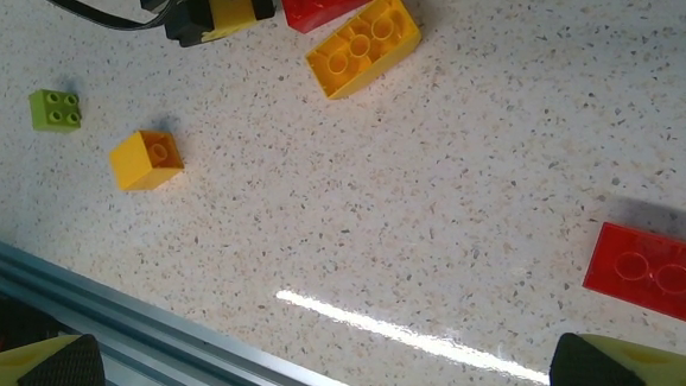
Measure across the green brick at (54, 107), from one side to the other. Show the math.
Real size ≈ 3.4 cm
Edge pixels: (54, 92), (54, 131)
Apparent size = 131 - 92 = 39 px
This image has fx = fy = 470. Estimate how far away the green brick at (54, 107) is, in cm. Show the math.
Depth = focal length · real size / apparent size = 470 · 3.4 / 39 = 41.0 cm
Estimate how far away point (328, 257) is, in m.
0.30
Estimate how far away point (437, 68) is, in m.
0.26
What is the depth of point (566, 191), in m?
0.23
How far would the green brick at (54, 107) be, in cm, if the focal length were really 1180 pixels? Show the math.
Depth = focal length · real size / apparent size = 1180 · 3.4 / 39 = 102.9 cm
